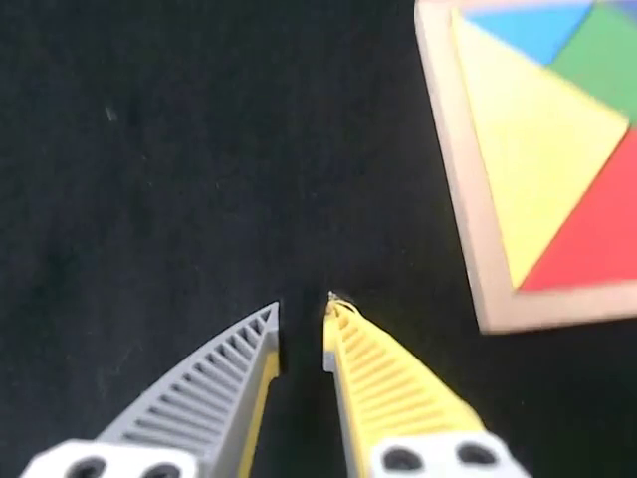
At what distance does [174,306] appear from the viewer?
14.4 cm

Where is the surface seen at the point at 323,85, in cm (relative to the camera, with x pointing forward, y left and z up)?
(15.7, -0.6, 5.1)

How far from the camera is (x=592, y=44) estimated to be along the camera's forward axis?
152mm

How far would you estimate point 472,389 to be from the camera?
5.48 inches

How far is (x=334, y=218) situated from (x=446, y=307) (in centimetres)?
4.5

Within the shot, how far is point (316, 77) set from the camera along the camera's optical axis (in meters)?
0.16

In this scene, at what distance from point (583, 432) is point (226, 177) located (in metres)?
0.14

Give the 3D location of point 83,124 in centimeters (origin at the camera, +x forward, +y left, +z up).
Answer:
(15.7, 7.7, 3.7)

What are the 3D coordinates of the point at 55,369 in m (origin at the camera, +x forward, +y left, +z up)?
(0.140, 0.078, -0.042)

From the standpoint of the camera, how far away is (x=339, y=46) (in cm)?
15.9

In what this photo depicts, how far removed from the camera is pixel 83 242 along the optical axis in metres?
0.15

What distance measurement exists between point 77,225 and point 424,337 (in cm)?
11.8

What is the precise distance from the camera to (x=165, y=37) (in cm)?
16.2

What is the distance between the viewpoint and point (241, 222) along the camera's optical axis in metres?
0.15

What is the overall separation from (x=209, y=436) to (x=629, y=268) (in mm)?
134

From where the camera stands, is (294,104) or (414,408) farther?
(294,104)

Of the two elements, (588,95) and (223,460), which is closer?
(223,460)

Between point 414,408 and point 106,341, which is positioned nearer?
point 414,408

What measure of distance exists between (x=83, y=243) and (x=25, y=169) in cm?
3.4

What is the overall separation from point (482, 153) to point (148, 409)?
12.1cm

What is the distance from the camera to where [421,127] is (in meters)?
0.15
